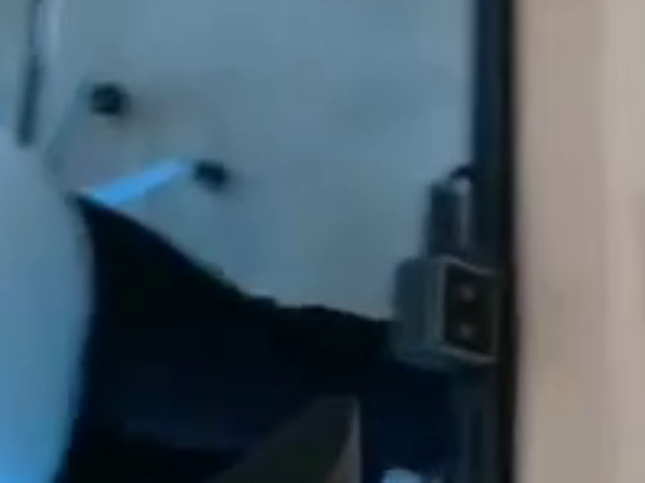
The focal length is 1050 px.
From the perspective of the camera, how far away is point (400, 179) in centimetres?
167.8

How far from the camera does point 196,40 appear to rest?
2.115m

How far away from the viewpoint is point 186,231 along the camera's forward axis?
1.974 meters

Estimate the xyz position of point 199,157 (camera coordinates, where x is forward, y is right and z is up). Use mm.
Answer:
(2010, -224, 157)

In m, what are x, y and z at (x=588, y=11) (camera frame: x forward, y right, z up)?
(0.515, 0.133, 0.114)

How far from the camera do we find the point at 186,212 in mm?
1988

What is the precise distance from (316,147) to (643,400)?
1403 millimetres

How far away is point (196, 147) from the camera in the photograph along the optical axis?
2023 mm

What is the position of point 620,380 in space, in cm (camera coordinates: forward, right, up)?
(45.2, 13.2, -6.1)

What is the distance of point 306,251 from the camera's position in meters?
1.767

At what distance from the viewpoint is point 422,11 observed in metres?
1.747

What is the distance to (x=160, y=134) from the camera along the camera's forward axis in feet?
6.894

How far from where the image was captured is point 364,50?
5.937 ft
